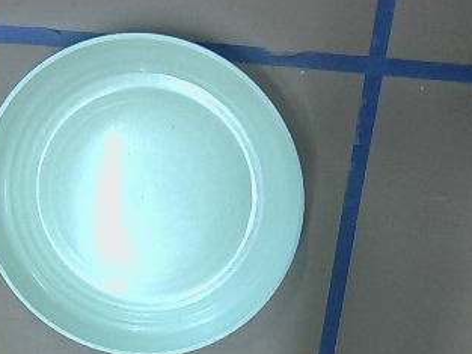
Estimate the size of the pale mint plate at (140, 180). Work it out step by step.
Actual span ≈ 19.5 cm
Edge pixels: (24, 79), (257, 311)
Span in pixels = √((257 - 24)² + (311 - 79)²) = 329 px
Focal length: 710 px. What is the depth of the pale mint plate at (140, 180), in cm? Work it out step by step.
Depth = focal length · actual span / span in pixels = 710 · 19.5 / 329 = 42.1 cm
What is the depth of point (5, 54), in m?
0.431
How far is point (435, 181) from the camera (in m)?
0.420
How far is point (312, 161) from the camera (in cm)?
42.5
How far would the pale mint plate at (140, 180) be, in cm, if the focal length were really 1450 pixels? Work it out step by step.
Depth = focal length · actual span / span in pixels = 1450 · 19.5 / 329 = 85.9 cm
